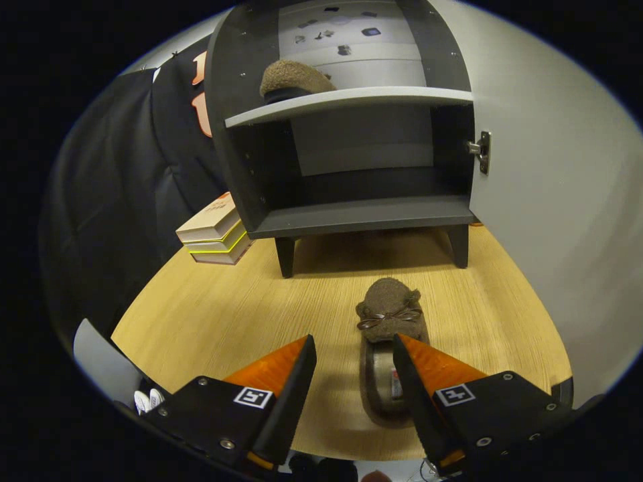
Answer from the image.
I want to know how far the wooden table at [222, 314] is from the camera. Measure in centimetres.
33.8 centimetres.
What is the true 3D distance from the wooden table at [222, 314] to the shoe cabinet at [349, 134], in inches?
19.8 inches.
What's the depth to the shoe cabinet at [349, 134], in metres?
0.451 metres.
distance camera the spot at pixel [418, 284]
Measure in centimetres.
30.8 centimetres.
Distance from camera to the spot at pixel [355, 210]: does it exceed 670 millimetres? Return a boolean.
False
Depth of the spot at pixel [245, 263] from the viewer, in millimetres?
461 millimetres.
